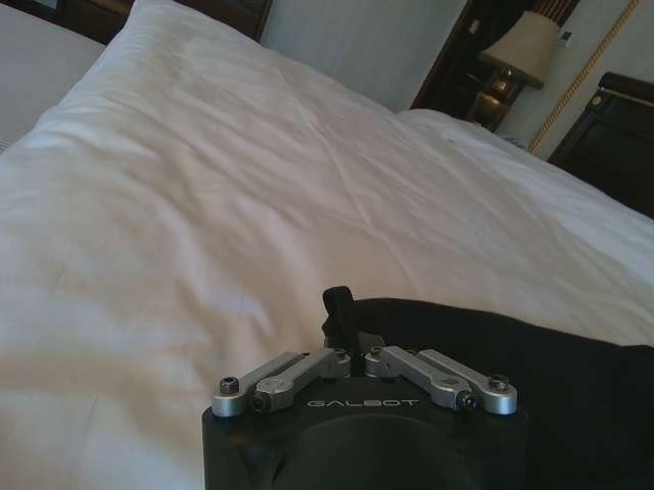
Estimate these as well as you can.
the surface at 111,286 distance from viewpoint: 21.0 cm
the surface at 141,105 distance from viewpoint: 43.5 cm
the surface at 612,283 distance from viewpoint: 75.1 cm
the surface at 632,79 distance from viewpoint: 195.5 cm
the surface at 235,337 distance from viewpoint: 22.1 cm
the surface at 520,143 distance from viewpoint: 237.7 cm
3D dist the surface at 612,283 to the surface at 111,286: 84.3 cm
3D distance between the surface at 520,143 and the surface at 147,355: 259.5 cm
